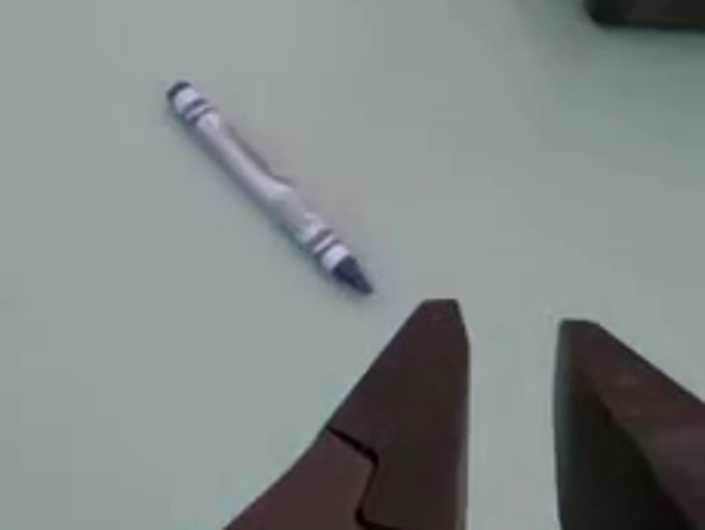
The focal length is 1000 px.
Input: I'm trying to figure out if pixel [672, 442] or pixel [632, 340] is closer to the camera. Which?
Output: pixel [672, 442]
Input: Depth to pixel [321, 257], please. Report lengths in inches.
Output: roughly 11.0 inches
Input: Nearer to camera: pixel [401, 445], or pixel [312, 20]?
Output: pixel [401, 445]
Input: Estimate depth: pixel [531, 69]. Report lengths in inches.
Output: roughly 13.9 inches
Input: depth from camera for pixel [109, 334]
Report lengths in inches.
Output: roughly 10.0 inches
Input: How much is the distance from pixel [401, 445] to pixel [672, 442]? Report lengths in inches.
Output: roughly 0.8 inches
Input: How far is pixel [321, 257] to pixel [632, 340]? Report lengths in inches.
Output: roughly 3.6 inches
